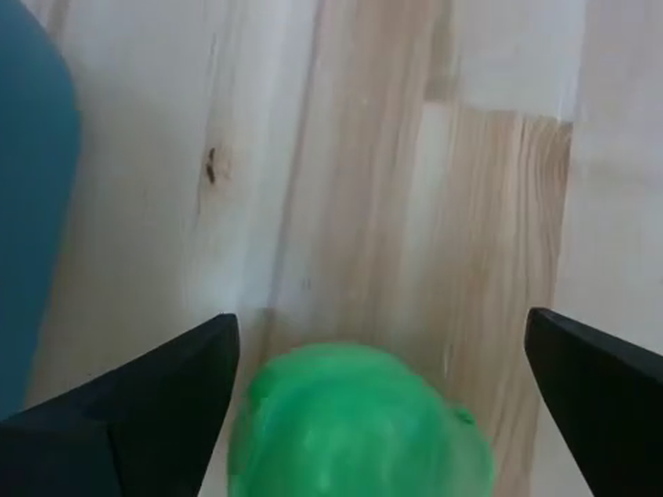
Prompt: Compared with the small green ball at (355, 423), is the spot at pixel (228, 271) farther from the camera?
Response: Yes

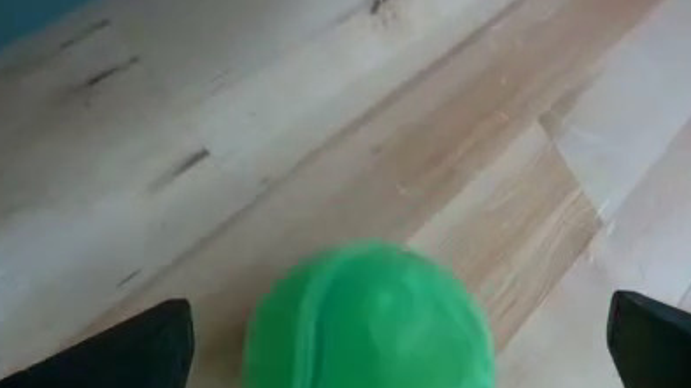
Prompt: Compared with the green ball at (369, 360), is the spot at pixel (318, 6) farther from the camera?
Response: Yes

